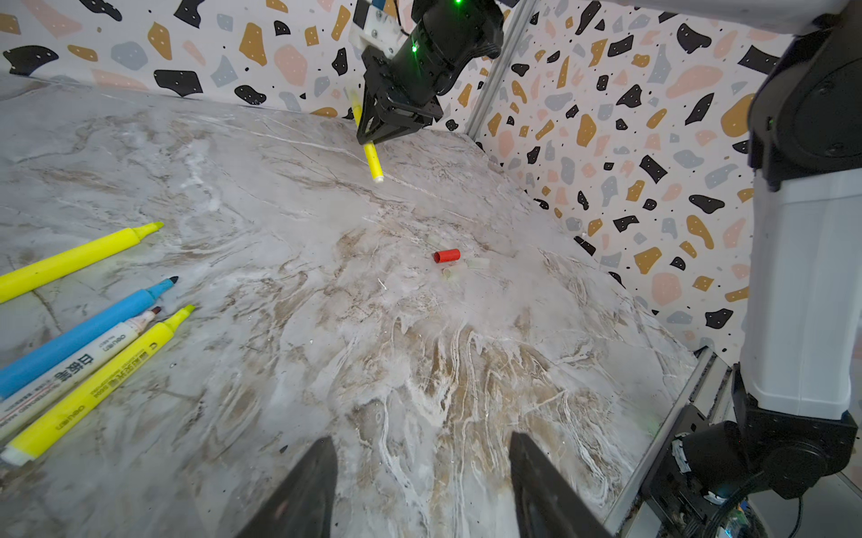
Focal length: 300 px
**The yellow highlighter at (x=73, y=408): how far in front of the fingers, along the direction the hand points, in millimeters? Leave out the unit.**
79

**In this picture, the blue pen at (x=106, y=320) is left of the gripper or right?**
left

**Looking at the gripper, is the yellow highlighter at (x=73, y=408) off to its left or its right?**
left

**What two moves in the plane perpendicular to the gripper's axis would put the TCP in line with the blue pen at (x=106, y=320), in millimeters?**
237 left, 37 down

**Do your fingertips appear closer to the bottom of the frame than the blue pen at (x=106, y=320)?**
yes

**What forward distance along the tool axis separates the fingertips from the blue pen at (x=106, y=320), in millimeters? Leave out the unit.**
133

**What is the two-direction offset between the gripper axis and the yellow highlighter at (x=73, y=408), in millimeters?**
220 left, 63 down

